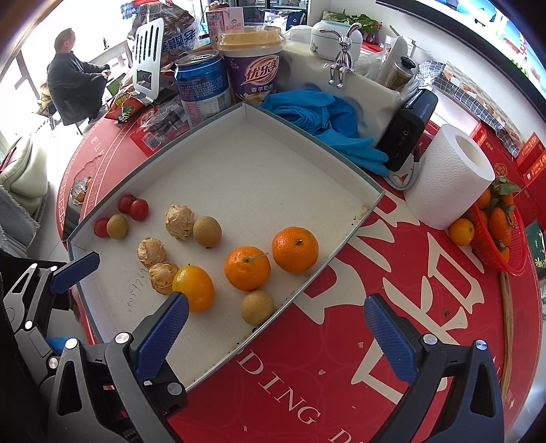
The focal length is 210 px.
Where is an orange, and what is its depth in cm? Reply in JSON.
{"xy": [294, 248], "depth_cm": 15.5}
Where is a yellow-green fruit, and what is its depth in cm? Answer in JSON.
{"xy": [258, 305], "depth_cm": 14.5}
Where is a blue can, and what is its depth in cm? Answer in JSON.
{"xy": [200, 74], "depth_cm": 16.9}
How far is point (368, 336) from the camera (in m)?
0.155
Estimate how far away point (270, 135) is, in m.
0.242
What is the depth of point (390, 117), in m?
0.181
